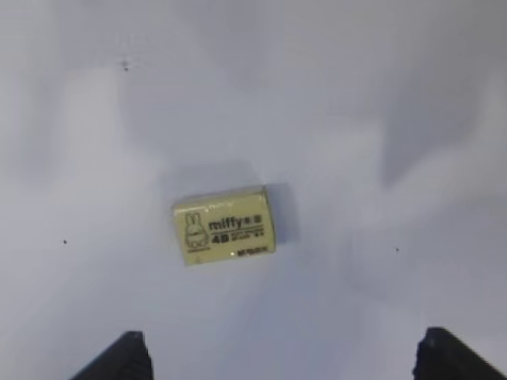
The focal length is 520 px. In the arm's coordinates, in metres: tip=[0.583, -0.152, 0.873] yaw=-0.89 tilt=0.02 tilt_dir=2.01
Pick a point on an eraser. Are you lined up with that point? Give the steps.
Eraser: at (225, 226)
Where the gripper would land: (281, 222)
Gap right in the picture ≈ -0.019 m
Gap up in the picture ≈ 0.004 m
Picture right, in the arm's axes = (cos(yaw), sin(yaw)) = (cos(-0.89), sin(-0.89)) = (0.629, -0.777)
Picture up, in the arm's axes = (-sin(yaw), cos(yaw)) = (0.777, 0.629)
Move = gap right × picture right + gap up × picture up = -0.019 × (0.629, -0.777) + 0.004 × (0.777, 0.629) = (-0.009, 0.017) m
Goal = tip + move = (0.583, -0.152) + (-0.009, 0.017) = (0.574, -0.135) m
Length of the move = √((-0.009)² + 0.017²) = 0.019 m
Lined up (within 0.02 m)? 0.019 < 0.02, so yes
